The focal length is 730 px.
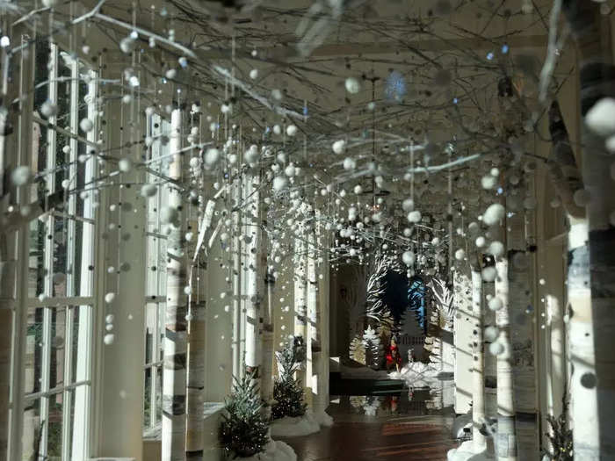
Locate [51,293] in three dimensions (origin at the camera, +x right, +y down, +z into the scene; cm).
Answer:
(-203, 50, 581)

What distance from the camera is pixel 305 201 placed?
32.9 ft

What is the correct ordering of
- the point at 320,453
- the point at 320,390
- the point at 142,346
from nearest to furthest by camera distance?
the point at 142,346 < the point at 320,453 < the point at 320,390

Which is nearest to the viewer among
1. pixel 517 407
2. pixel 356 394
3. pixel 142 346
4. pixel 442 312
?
pixel 517 407

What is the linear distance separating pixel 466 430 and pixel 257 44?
7.56m

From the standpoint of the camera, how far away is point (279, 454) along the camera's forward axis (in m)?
10.1

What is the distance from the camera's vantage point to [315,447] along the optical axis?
37.5ft

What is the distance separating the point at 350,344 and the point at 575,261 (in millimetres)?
22170

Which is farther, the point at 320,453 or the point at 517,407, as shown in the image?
the point at 320,453

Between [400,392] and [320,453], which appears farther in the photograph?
[400,392]

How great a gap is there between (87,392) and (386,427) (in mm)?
7610

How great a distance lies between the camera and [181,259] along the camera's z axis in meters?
6.37

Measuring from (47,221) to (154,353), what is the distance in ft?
9.83

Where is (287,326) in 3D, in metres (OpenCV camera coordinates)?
(-0.43, 2.09, 16.00)

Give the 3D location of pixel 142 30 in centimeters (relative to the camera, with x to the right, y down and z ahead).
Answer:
(-60, -73, 266)

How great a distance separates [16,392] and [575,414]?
358 cm

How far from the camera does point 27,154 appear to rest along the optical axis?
197 inches

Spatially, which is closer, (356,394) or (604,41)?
(604,41)

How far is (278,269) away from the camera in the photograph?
41.9 ft

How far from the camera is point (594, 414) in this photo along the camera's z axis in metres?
2.95

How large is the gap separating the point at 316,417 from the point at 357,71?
25.5 feet

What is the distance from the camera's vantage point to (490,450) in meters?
9.58

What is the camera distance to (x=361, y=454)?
35.0ft
